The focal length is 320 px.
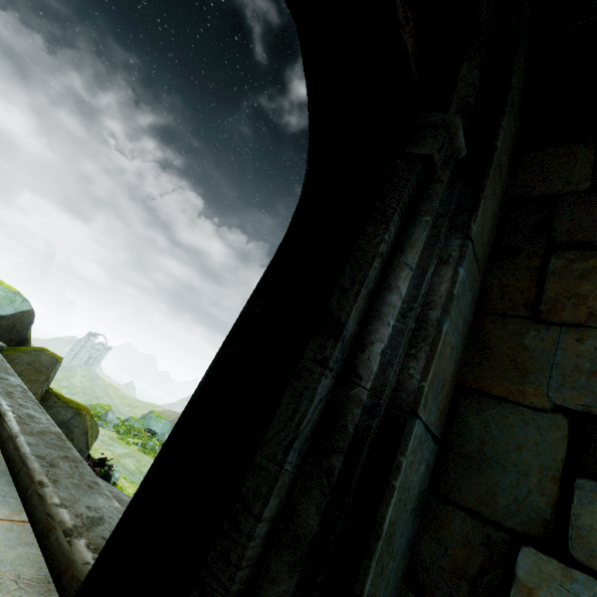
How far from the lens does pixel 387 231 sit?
1.13 m

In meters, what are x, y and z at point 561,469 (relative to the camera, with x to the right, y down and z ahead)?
(1.02, 0.66, 1.21)

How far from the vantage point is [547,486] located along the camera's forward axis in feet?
3.95

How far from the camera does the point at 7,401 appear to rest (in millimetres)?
4180

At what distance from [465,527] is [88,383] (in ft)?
270

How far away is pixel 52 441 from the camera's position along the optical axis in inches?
141

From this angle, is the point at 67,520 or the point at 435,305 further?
the point at 67,520

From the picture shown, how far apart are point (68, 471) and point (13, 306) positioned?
49.1 ft

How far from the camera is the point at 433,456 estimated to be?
118 cm

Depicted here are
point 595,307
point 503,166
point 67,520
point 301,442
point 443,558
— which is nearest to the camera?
point 301,442

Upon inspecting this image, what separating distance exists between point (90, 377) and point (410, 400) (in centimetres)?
8426

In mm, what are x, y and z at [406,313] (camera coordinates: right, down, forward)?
(377, 52, 1110)

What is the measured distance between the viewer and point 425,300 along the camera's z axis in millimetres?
1163

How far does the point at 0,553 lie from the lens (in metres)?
2.00

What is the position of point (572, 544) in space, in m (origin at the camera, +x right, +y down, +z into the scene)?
(0.96, 0.86, 1.09)

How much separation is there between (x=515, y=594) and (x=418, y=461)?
0.61 meters

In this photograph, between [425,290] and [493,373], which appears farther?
[493,373]

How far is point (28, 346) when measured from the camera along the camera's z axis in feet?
49.5

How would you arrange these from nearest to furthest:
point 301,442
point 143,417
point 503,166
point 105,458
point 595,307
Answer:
1. point 301,442
2. point 595,307
3. point 503,166
4. point 105,458
5. point 143,417

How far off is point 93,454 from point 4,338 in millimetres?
10384

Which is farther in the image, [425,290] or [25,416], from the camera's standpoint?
[25,416]

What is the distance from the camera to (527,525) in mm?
1171

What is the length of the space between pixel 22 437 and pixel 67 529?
1695mm
